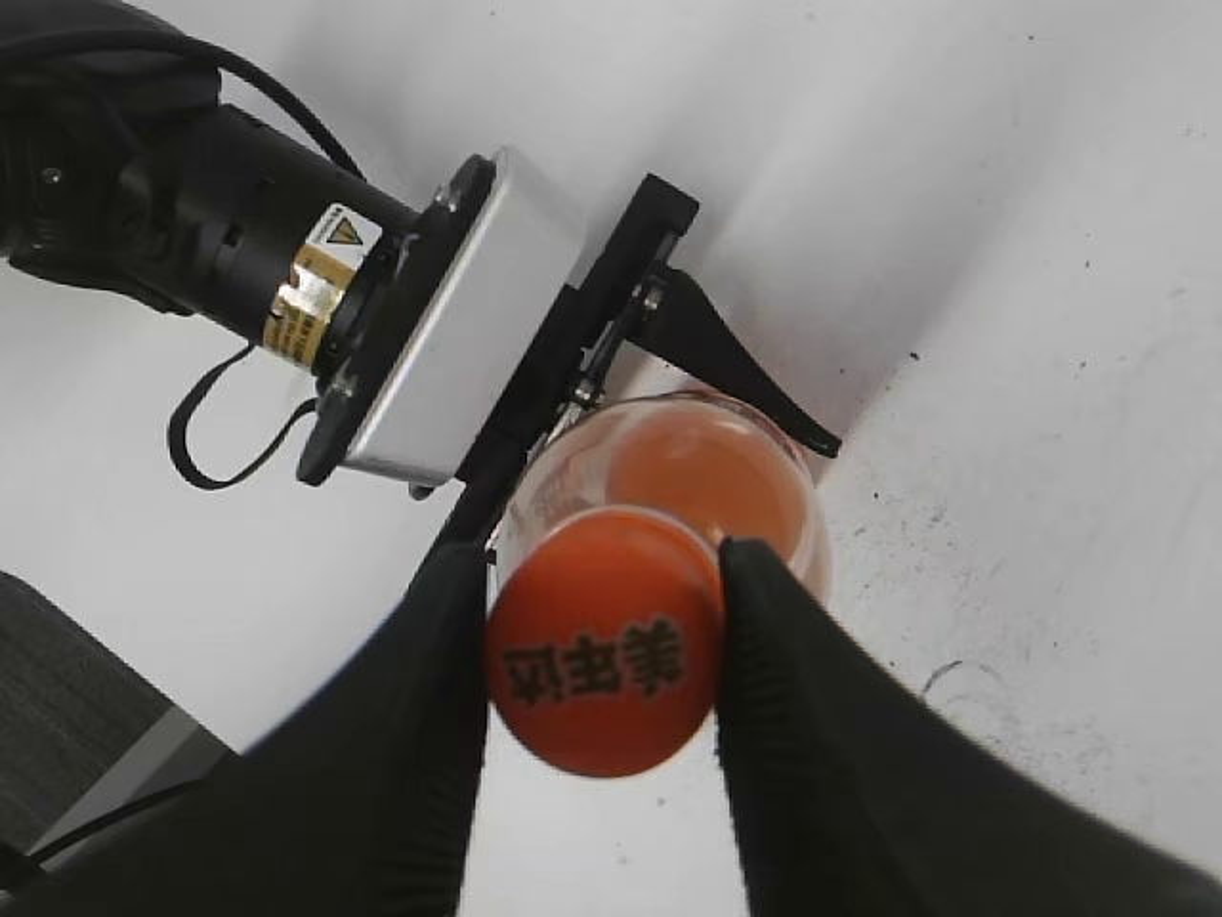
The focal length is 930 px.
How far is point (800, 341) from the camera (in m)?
0.339
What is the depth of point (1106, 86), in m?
0.315
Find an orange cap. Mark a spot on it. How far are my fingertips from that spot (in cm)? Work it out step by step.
Where the fingertips would meet: at (606, 619), depth ≈ 12.1 cm
Orange cap: at (604, 625), depth ≈ 10.6 cm
Forward = object depth - fingertip depth = 10.6 - 12.1 = -1.5 cm
Right of the fingertips ≈ 0.0 cm
Down from the fingertips ≈ -0.2 cm
Distance = √(forward² + right² + down²) = √((-1.5)² + 0.0² + (-0.2)²) = 1.5 cm
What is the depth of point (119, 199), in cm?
24.1
